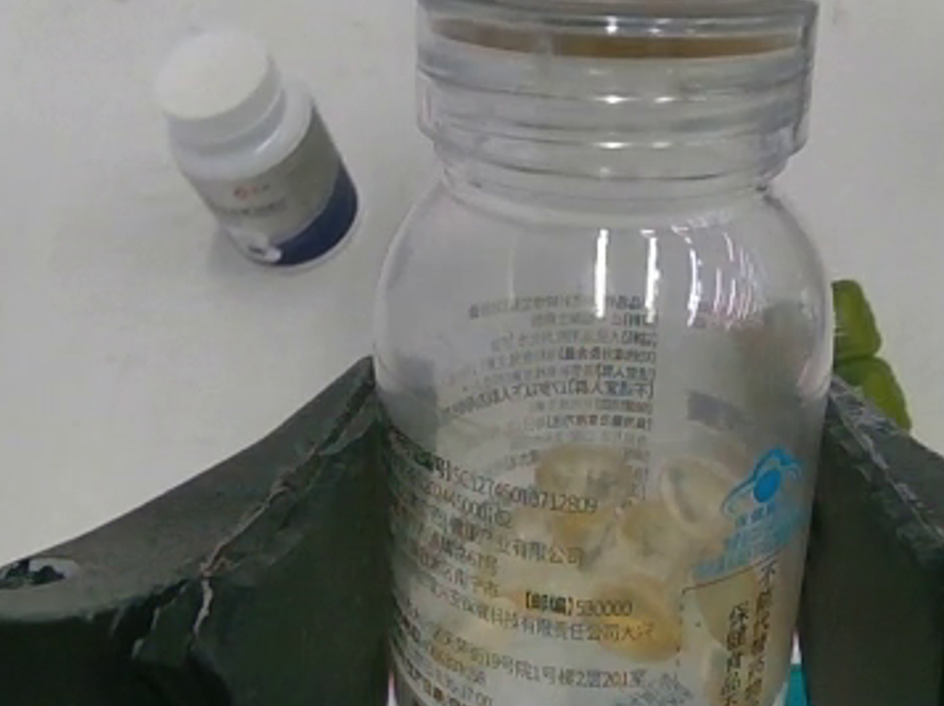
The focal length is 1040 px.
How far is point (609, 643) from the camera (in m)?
0.104
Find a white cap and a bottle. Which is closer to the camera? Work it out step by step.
White cap: pixel (220, 83), depth ≈ 33.3 cm
Bottle: pixel (604, 300), depth ≈ 9.5 cm
Compare the depths: 9.5 < 33.3
Closer to the camera: bottle
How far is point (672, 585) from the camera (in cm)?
10.3
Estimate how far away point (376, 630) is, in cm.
11.9
